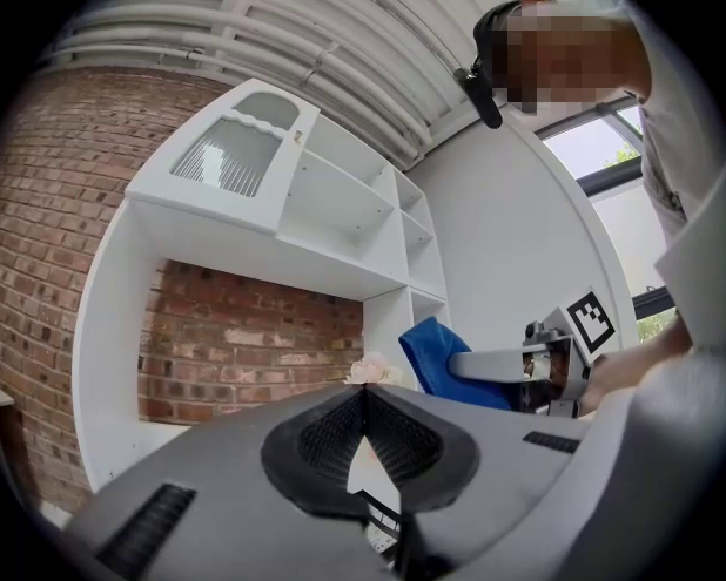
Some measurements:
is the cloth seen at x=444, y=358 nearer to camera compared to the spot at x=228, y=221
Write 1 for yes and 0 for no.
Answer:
1
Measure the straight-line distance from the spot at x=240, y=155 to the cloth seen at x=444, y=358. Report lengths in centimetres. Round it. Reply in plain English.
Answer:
A straight line from the spot at x=240, y=155 to the cloth seen at x=444, y=358 would be 52 centimetres long.
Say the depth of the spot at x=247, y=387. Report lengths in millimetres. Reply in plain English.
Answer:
The estimated depth of the spot at x=247, y=387 from the camera is 438 millimetres.
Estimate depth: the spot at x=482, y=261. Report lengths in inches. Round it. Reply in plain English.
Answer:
From the lens, the spot at x=482, y=261 is about 36 inches away.
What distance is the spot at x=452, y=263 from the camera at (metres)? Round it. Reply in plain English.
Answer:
The spot at x=452, y=263 is at a depth of 1.06 metres.
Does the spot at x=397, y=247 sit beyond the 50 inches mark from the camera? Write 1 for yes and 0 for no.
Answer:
0
